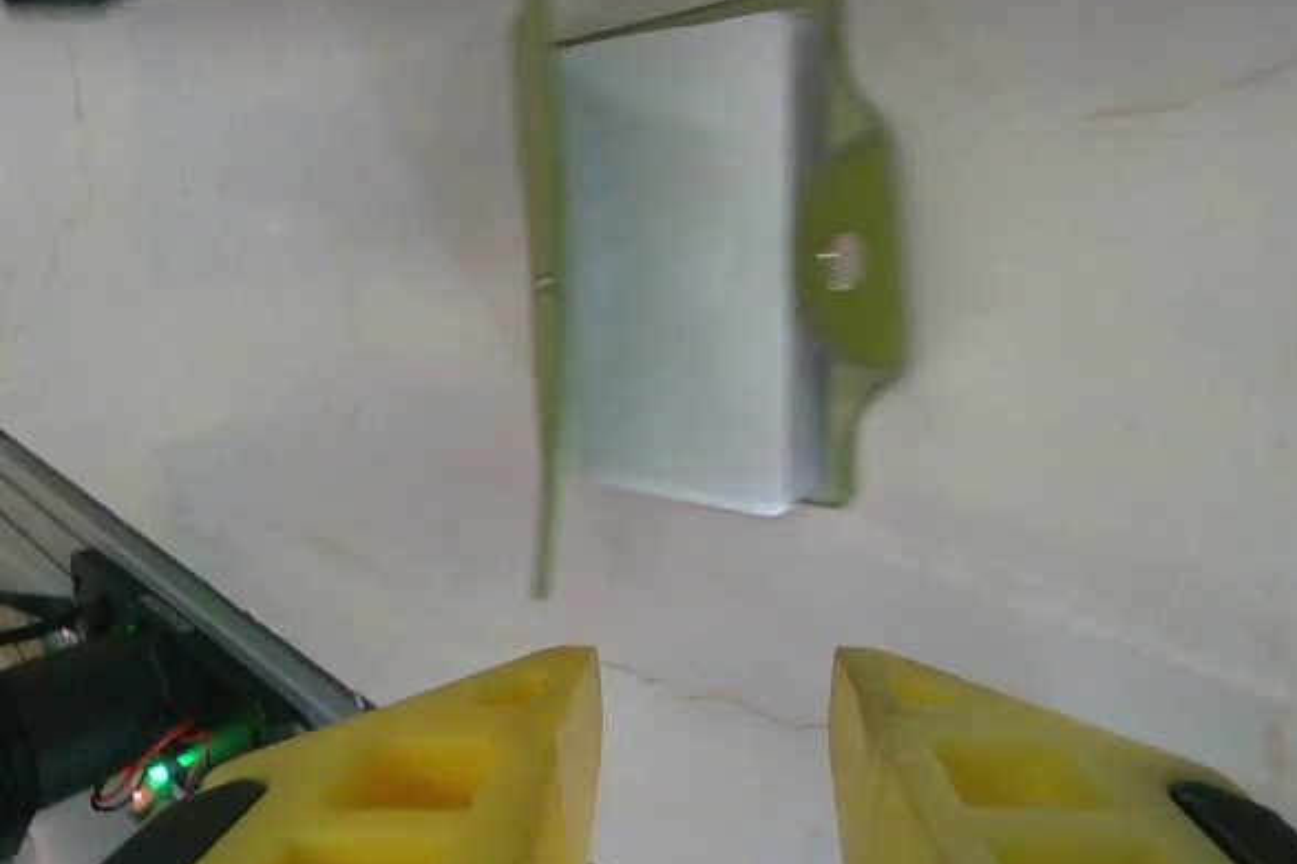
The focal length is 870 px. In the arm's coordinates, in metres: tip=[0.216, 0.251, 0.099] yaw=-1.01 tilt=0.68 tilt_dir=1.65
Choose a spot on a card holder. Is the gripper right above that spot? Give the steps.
Card holder: pixel (686, 323)
Spot straight below the gripper: (983, 493)
Gap right in the image ≈ -0.070 m
Gap up in the image ≈ 0.028 m
Image right, in the arm's axes = (cos(yaw), sin(yaw)) = (cos(-1.01), sin(-1.01)) = (0.532, -0.847)
Image up, in the arm's axes = (-sin(yaw), cos(yaw)) = (0.847, 0.532)
Move = gap right * image right + gap up * image up = -0.070 * (0.532, -0.847) + 0.028 * (0.847, 0.532) = (-0.014, 0.074) m
Target = tip + move = (0.216, 0.251) + (-0.014, 0.074) = (0.202, 0.325) m
Distance to move = sqrt((-0.014)^2 + 0.074^2) = 0.075 m
Lined up (within 0.02 m)? 0.075 >= 0.02, so no
